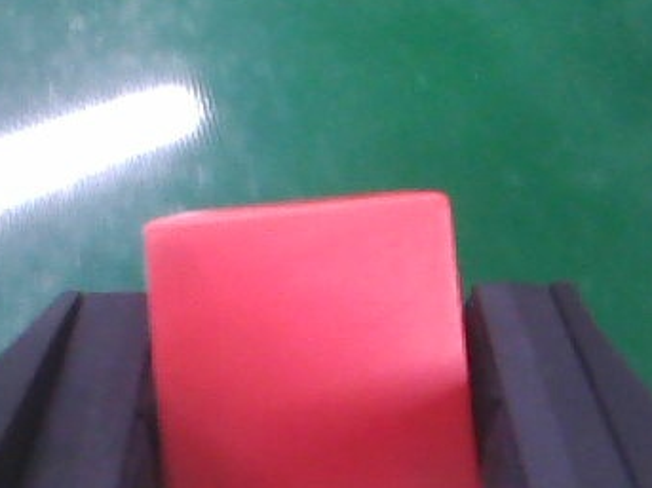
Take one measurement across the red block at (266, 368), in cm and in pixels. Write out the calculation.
Actual size ≈ 3.5 cm
Edge pixels: (157, 380), (465, 349)
Size in pixels = √((465 - 157)² + (380 - 349)²) = 310 px
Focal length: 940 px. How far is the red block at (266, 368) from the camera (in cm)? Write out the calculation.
Distance from the camera = focal length × actual size / size in pixels = 940 × 3.5 / 310 = 10.6 cm
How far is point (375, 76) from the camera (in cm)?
51.2
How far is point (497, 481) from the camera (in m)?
0.097
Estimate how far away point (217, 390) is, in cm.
10.5
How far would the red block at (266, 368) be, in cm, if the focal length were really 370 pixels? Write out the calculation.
Distance from the camera = focal length × actual size / size in pixels = 370 × 3.5 / 310 = 4.2 cm
